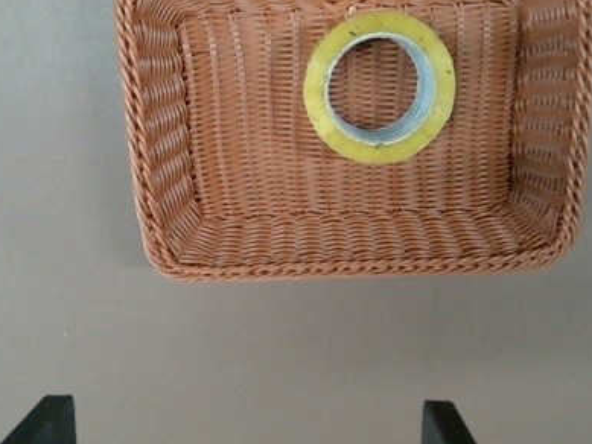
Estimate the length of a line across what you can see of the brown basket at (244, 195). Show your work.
Actual span ~ 34.8 cm
Opposite edges: (126, 118), (590, 103)
Span in the image = sqrt((590 - 126)**2 + (118 - 103)**2) = 464 px
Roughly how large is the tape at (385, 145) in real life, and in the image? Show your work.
Actual span ~ 11.2 cm
Opposite edges: (380, 11), (380, 163)
Span in the image = 163 - 11 = 152 px
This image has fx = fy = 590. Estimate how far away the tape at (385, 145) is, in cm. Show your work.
Distance = focal length * actual span / span in the image = 590 * 11.2 / 152 = 43.5 cm
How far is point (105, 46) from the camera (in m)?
0.48
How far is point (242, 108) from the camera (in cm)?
49.8
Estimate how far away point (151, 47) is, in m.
0.45
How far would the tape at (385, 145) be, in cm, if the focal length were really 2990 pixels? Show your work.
Distance = focal length * actual span / span in the image = 2990 * 11.2 / 152 = 220.3 cm
